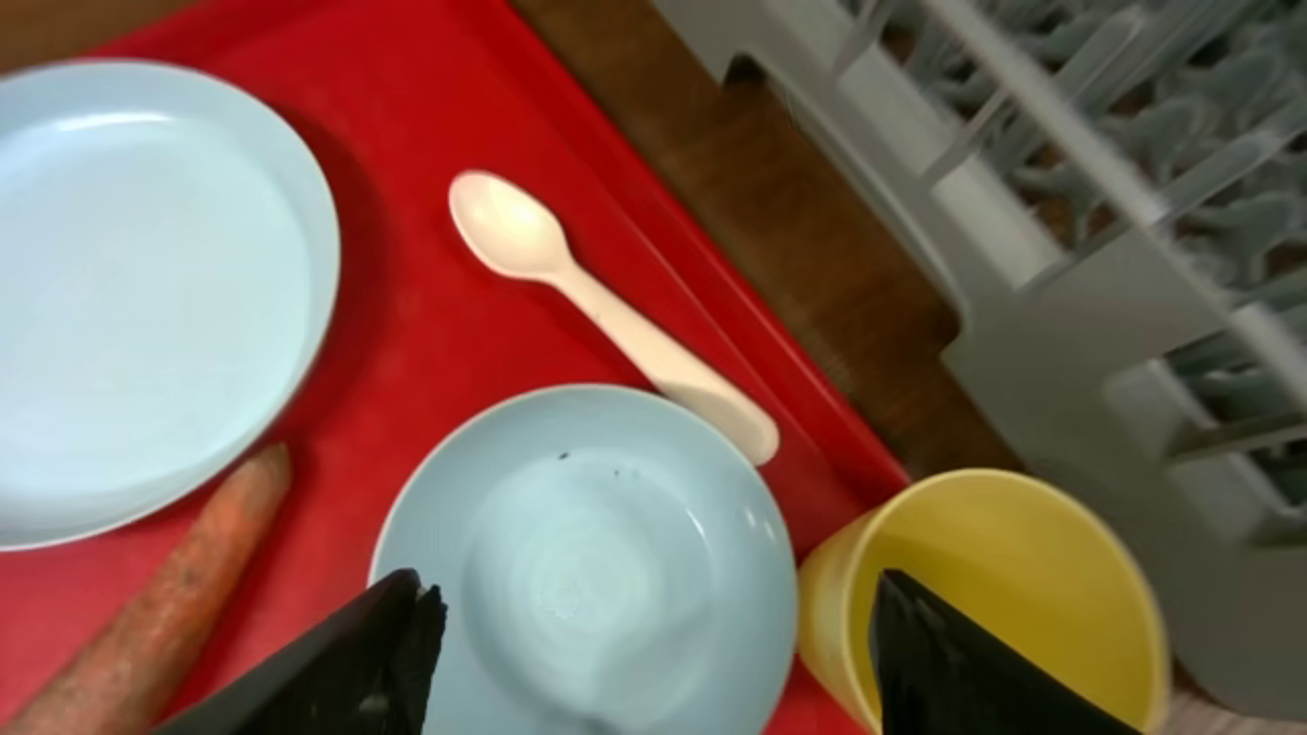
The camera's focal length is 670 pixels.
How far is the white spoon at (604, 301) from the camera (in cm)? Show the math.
True size ≈ 15.5 cm
Edge pixels: (451, 187), (776, 431)
Size in the image = √((776 − 451)² + (431 − 187)²) = 406 px
Distance from the camera = focal length × true size / size in the image = 670 × 15.5 / 406 = 25.6 cm
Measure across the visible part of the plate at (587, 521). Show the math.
True size ≈ 11.6 cm
Edge pixels: (374, 560), (793, 560)
Size in the image = 793 − 374 = 419 px
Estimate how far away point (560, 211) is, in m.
0.27
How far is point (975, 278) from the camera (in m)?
0.23
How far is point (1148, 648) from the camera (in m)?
0.15
